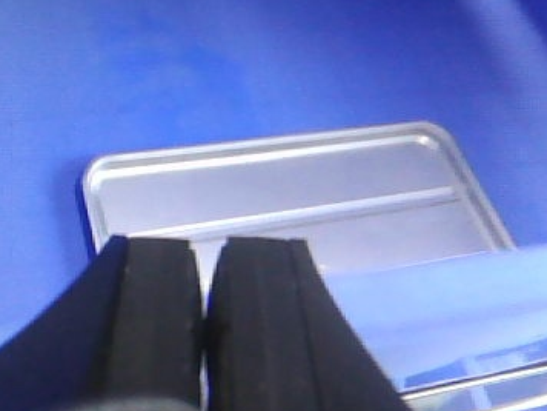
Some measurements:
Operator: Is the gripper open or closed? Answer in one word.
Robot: Closed
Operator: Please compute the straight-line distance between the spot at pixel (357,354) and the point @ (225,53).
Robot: 41.0 cm.
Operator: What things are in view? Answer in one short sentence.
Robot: A shallow silver metal tray, a blue surface, a pale blue band with a shiny metallic edge below it, and two black gripper fingers.
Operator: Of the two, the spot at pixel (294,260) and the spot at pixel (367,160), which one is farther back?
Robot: The spot at pixel (367,160).
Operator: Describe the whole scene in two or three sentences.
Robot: A shallow, silver-coloured metal tray with rounded corners lies against a deep blue background. Two dark gripper fingers reach in from the bottom of the view, in front of the tray. At the lower right, a pale blue band covers part of the tray, with a shiny metallic edge below it.
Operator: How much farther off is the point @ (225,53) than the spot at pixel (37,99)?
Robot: 6.7 cm.
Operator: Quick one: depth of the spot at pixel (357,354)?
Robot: 9.1 cm.
